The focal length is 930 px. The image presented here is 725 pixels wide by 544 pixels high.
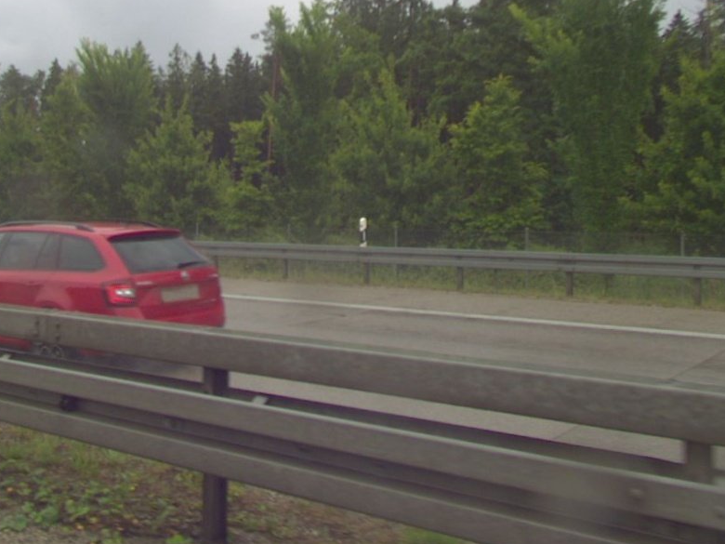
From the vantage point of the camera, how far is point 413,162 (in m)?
21.9

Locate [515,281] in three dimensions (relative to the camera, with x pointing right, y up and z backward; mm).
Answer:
(6303, -297, -40776)

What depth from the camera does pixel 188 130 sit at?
25464 mm

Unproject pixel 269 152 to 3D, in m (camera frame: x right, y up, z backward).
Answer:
(-2.41, 2.96, -23.57)

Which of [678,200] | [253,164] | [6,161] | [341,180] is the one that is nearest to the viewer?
[678,200]

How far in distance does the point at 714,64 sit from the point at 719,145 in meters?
1.49

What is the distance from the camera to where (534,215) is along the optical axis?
2024cm

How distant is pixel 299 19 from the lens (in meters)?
23.1

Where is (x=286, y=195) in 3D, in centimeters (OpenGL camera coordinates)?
(-198, 191, -2398)

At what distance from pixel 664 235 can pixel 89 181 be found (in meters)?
16.0

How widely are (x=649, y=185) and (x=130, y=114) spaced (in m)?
14.7

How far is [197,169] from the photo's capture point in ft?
82.5

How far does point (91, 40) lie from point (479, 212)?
12.5m

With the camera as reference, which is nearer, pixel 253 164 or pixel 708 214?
pixel 708 214

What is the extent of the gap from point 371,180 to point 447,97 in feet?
99.7

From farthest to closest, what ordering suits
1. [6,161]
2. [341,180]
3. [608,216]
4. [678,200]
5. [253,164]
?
[6,161], [253,164], [341,180], [608,216], [678,200]

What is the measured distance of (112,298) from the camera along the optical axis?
8.31 meters

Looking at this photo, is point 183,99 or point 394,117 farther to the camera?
point 183,99

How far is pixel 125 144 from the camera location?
26.9 m

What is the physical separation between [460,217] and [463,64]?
29697 millimetres

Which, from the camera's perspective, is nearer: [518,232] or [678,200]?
[678,200]

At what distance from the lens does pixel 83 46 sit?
26562 mm

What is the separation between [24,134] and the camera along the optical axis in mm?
29550
